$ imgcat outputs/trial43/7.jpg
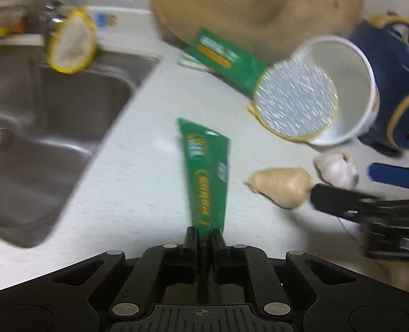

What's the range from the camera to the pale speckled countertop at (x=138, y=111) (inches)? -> 11.9
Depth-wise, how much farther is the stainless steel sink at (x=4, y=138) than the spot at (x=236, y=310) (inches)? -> 16.9
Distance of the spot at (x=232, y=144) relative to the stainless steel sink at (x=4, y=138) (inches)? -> 22.1
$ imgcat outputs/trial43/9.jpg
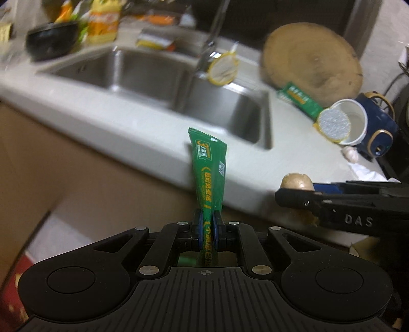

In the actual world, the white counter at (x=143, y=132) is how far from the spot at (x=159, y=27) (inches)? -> 25.7
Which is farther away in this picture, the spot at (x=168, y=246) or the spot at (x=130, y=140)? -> spot at (x=130, y=140)
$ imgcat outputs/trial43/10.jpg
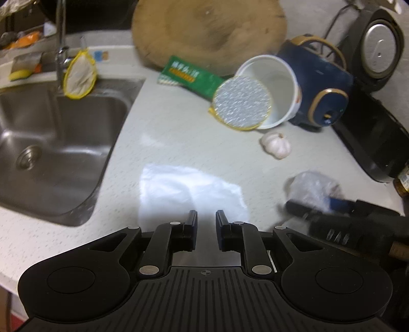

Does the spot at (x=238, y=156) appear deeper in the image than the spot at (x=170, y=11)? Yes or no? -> no
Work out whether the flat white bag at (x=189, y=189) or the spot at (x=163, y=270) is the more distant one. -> flat white bag at (x=189, y=189)
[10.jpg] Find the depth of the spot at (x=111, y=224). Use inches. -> 7.2
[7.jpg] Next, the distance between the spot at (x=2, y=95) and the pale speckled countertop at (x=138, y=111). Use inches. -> 19.4
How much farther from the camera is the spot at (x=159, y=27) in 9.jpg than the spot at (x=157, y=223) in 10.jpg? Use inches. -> 16.5
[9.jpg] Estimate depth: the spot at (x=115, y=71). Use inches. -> 25.3
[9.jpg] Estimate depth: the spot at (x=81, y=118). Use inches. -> 9.7
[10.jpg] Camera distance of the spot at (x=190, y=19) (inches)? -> 14.4
